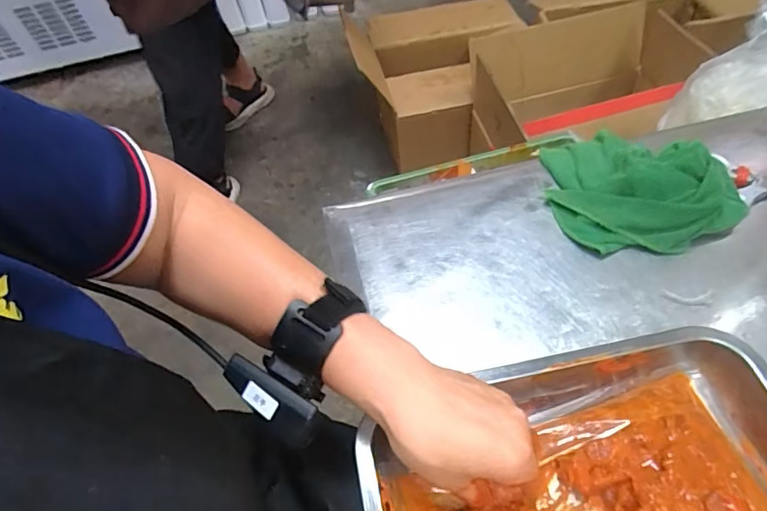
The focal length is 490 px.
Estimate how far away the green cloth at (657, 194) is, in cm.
46.8
